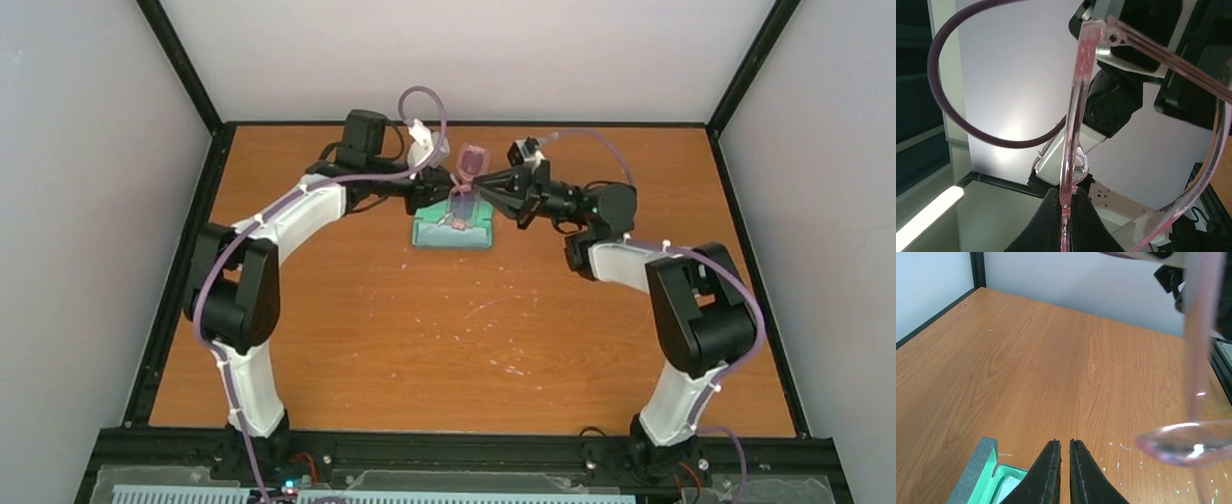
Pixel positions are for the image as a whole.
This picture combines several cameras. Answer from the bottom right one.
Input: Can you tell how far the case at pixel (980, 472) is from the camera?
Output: ~0.193 m
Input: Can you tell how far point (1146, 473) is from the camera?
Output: ~0.307 m
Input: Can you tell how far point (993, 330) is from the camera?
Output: ~0.493 m
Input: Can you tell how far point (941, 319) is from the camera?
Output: ~0.485 m
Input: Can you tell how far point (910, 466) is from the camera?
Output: ~0.260 m
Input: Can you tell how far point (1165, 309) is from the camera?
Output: ~0.623 m
